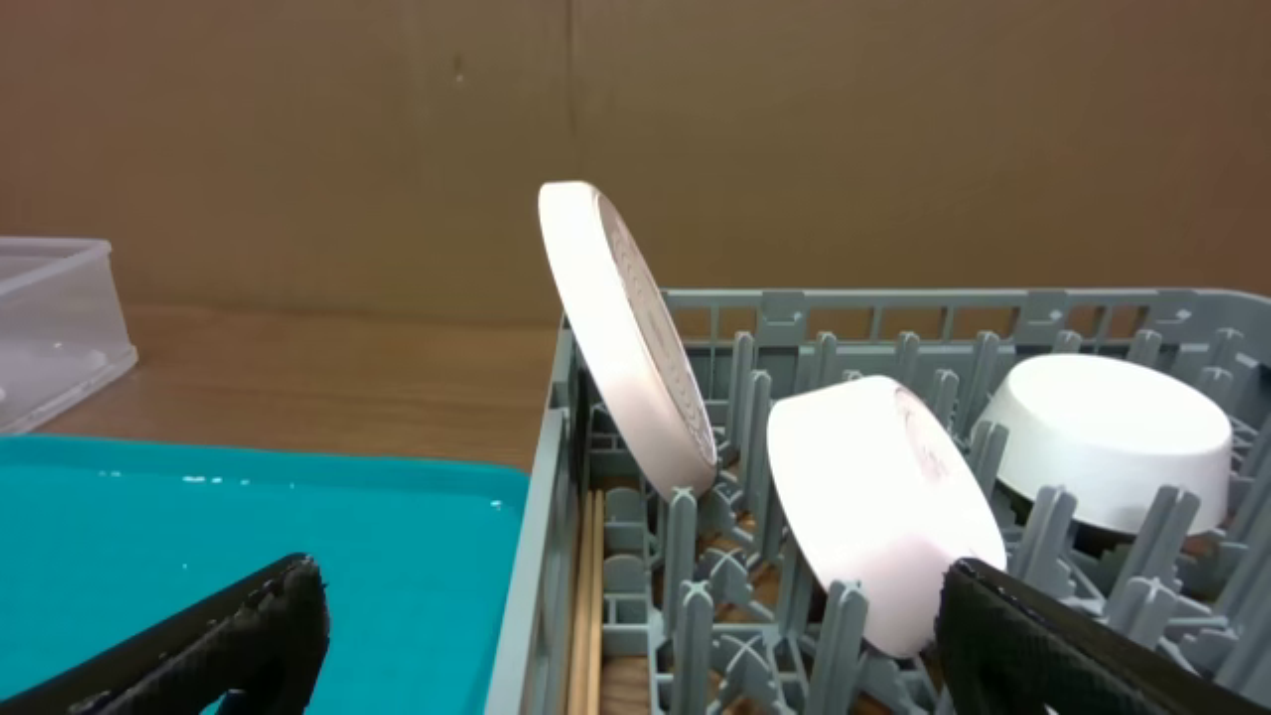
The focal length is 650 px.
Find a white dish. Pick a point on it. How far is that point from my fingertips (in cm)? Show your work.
Where the fingertips would meet: pixel (628, 591), depth ≈ 9.5 cm
White dish: pixel (616, 308), depth ≈ 26.1 cm
Ahead = object depth − fingertip depth = 26.1 − 9.5 = 16.6 cm
Right of the fingertips ≈ -0.5 cm
Down from the fingertips ≈ -5.4 cm
Straight-line distance = √(ahead² + right² + down²) = √(16.6² + (-0.5)² + (-5.4)²) = 17.5 cm
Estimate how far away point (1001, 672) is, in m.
0.079
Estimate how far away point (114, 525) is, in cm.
37.4
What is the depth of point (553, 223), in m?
0.278
